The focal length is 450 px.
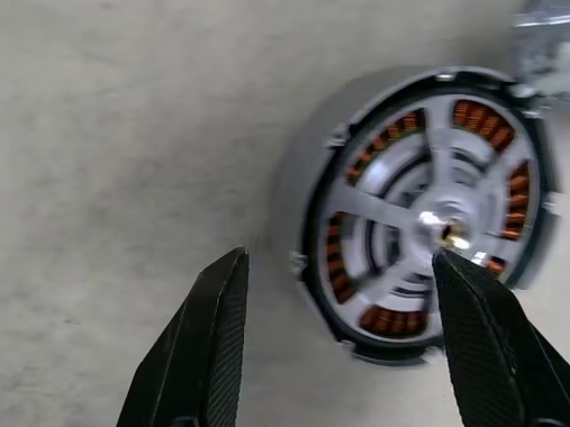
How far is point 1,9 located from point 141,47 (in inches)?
1.12

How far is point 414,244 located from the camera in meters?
0.118

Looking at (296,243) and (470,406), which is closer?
(470,406)

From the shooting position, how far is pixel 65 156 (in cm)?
10.3

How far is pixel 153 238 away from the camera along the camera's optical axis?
11.6cm

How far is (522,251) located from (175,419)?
0.115 m

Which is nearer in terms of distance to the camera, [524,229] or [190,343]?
[190,343]

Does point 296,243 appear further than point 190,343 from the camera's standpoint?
Yes

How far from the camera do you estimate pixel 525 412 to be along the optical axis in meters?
0.063

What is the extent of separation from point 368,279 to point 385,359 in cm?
2.3

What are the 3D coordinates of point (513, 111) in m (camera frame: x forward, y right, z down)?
(0.119, 0.063, -0.028)

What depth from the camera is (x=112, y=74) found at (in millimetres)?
103

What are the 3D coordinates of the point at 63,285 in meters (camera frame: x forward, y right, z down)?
(0.110, -0.054, 0.018)

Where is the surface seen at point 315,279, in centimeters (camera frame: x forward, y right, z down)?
(11.3, 0.8, 1.7)

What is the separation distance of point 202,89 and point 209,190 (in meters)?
0.026

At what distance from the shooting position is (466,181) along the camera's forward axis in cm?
12.0

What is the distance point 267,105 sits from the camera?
119 millimetres

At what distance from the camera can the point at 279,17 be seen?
11.5 centimetres

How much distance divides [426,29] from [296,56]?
45 millimetres

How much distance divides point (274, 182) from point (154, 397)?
0.072 metres

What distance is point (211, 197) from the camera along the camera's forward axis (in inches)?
4.68
